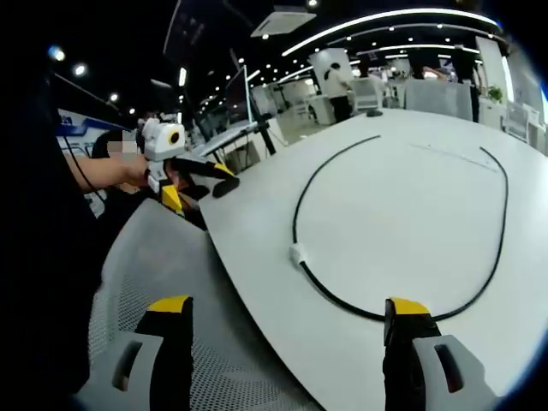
Measured from the camera, the gland at (x=296, y=254) is 0.245 meters away.
How much farther the point at (x=279, y=94) is than the point at (x=297, y=342) from the camera: 4.657 meters.
Comparing how far the point at (x=282, y=100) and the point at (x=374, y=286) are from the camera, the farther is the point at (x=282, y=100).
Weighing the point at (x=267, y=179) against the point at (x=273, y=328) for camera distance, the nearer is the point at (x=273, y=328).
Measured from the camera, the point at (x=248, y=173) is 0.632 meters away.
Measured in 3D, the distance from the point at (x=297, y=342) to the gland at (x=296, y=254) is 0.119 meters.
A string stretched from the point at (x=273, y=328) to the point at (x=282, y=100) would measure 6.010 meters.
